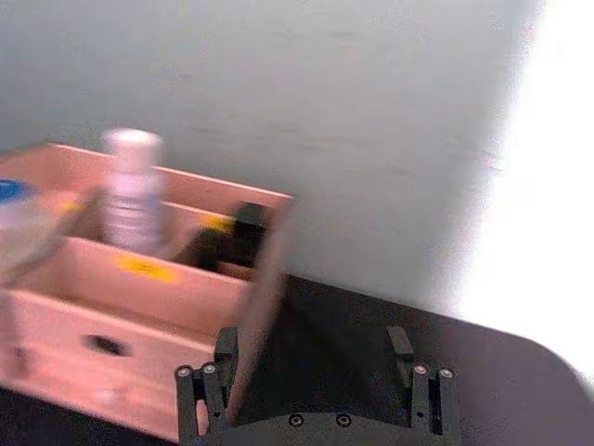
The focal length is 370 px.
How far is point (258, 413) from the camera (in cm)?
29.5
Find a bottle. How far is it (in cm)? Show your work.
Location: (133, 217)
Edges: (106, 191), (162, 191)
Size in pixels = 162 − 106 = 56 px
Physical size ≈ 4.2 cm
Distance from the camera = focal length × physical size ÷ size in pixels = 370 × 4.2 ÷ 56 = 27.8 cm
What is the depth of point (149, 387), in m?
0.27
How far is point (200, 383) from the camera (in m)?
0.13
